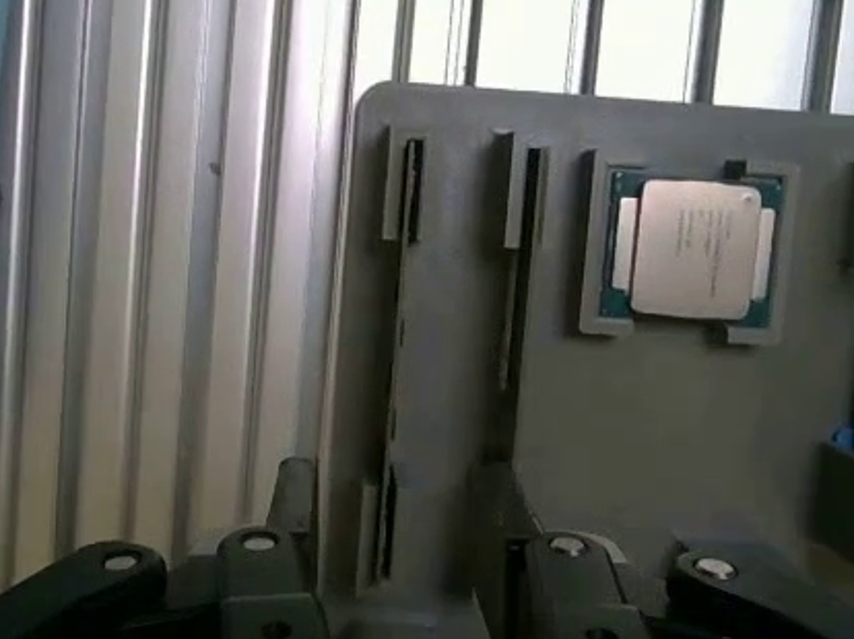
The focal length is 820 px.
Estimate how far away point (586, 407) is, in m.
0.27
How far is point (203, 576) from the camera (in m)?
0.11
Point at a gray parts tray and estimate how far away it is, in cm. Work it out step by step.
Pixel: (652, 433)
Endpoints: (637, 561), (669, 107)
Apparent size = sqrt((669 - 637)^2 + (561 - 107)^2) = 455 px
True size: about 15.1 cm
Depth = focal length * true size / apparent size = 820 * 15.1 / 455 = 27.2 cm
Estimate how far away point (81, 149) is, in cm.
27.1
